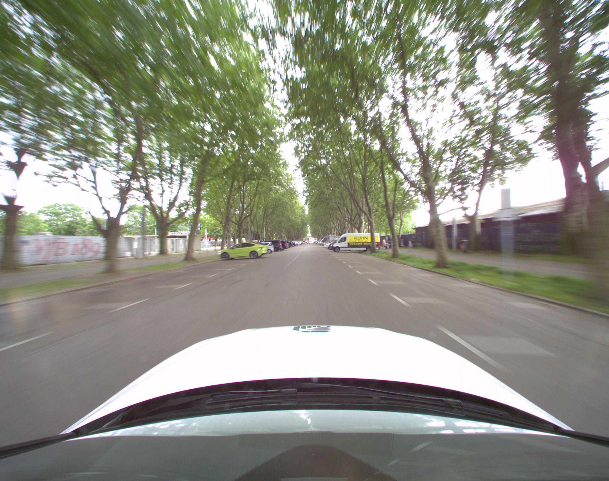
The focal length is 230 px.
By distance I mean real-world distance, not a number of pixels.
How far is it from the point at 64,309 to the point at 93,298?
1462 mm

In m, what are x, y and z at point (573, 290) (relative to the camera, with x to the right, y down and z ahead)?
(7.52, 1.45, 6.47)

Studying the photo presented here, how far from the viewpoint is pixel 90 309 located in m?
5.65

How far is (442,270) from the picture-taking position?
1182 centimetres

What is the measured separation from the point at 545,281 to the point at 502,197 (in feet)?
10.7

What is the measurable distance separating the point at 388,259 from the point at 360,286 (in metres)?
13.2

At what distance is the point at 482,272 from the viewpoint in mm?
10481

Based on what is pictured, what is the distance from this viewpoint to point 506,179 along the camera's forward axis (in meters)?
24.2

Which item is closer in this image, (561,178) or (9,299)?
(9,299)

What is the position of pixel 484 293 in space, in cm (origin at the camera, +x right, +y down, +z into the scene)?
(538, 165, 699)

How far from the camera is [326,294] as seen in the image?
255 inches

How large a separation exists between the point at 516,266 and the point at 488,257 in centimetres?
495

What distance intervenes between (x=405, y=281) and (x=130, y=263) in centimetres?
2077

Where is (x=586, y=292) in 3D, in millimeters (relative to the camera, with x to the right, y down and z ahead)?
(7126, 1363, 5858)

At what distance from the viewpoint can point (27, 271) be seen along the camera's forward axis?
535 inches

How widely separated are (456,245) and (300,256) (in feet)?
50.6

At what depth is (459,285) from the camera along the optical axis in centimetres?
830

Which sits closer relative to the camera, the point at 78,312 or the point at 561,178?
the point at 78,312

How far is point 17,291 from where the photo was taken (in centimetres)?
839

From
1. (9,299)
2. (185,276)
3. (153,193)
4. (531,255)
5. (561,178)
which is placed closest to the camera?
(9,299)

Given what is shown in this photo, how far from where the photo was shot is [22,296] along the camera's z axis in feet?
25.4

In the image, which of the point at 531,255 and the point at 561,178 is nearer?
the point at 561,178

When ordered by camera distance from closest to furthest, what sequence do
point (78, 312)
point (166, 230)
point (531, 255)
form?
point (78, 312)
point (531, 255)
point (166, 230)
